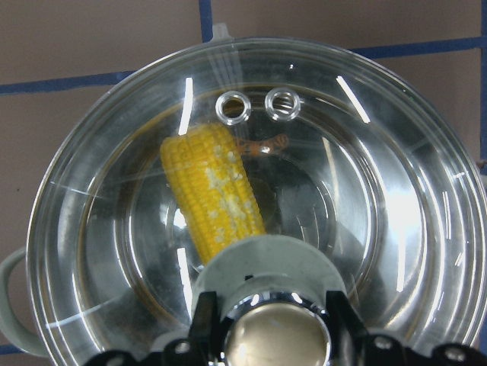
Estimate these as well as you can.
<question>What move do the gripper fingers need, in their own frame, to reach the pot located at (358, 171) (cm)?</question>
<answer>right: 6.6; up: 5.9; forward: 9.0</answer>
